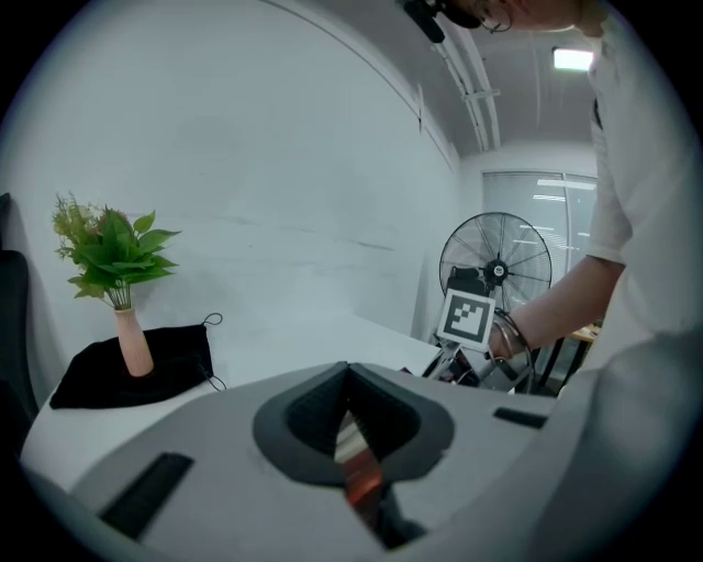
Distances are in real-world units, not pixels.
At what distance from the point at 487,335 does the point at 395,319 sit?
86.7 centimetres

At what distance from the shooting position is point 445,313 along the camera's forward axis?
20.4 cm

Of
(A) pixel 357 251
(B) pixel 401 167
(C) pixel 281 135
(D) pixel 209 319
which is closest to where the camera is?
(D) pixel 209 319

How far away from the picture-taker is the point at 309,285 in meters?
0.546

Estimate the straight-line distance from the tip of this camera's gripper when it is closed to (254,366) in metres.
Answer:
0.311

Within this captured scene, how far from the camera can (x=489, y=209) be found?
169.4cm

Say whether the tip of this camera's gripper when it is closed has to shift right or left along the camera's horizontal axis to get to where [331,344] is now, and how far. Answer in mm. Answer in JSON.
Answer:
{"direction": "left", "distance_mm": 66}

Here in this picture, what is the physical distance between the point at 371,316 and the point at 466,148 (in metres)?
2.781

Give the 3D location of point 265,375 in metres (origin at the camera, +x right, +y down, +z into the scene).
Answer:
(-0.169, 0.186, 0.277)

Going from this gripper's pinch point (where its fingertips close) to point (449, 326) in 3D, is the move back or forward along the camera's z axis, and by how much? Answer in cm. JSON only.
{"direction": "forward", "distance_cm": 8.6}

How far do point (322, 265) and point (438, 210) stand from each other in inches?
49.63

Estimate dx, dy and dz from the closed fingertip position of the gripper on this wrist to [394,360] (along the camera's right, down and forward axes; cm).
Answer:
(9.9, 14.5, 27.4)

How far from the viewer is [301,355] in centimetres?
36.9

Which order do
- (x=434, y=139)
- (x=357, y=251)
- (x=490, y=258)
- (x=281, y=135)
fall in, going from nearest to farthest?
(x=281, y=135) → (x=357, y=251) → (x=490, y=258) → (x=434, y=139)

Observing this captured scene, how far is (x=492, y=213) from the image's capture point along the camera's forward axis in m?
0.879

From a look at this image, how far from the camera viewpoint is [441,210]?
1330 mm

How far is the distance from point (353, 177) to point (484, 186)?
7.417 feet

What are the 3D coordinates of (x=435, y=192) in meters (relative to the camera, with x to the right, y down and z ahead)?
(0.699, -0.745, 1.207)

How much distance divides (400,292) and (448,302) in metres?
0.803

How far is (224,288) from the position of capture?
37.0cm

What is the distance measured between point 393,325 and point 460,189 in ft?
6.955

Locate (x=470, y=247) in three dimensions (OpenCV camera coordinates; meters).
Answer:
(0.841, -0.240, 1.019)

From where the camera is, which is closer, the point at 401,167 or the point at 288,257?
the point at 288,257

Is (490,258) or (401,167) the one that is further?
(490,258)

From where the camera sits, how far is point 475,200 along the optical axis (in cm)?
178.0

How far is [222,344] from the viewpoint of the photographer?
1.134 ft

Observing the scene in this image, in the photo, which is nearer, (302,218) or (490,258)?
(302,218)
